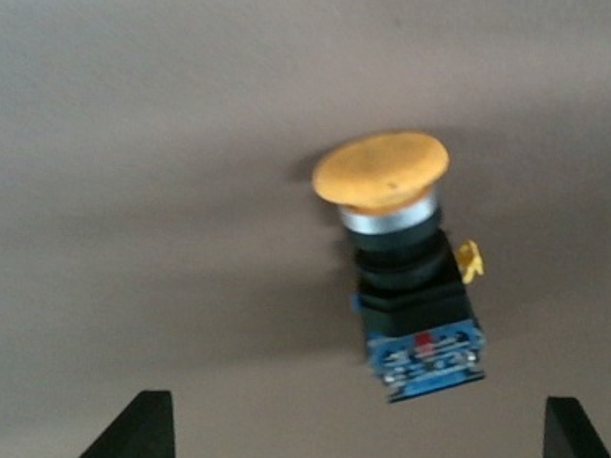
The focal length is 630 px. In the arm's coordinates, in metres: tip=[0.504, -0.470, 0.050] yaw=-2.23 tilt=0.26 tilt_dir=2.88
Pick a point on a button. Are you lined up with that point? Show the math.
Button: pixel (398, 268)
Spot straight below the gripper: (352, 321)
Error right in the picture ≈ 0.013 m
Error up in the picture ≈ 0.033 m
Picture right, in the arm's axes = (cos(yaw), sin(yaw)) = (cos(-2.23), sin(-2.23)) = (-0.612, -0.790)
Picture up, in the arm's axes = (-sin(yaw), cos(yaw)) = (0.790, -0.612)
Move = error right · picture right + error up · picture up = 0.013 · (-0.612, -0.790) + 0.033 · (0.790, -0.612) = (0.018, -0.030) m
New position = tip + move = (0.504, -0.470) + (0.018, -0.030) = (0.522, -0.500) m
Distance to move = √(0.018² + (-0.030)²) = 0.035 m
Lined up (within 0.02 m)? 0.035 ≥ 0.02, so no
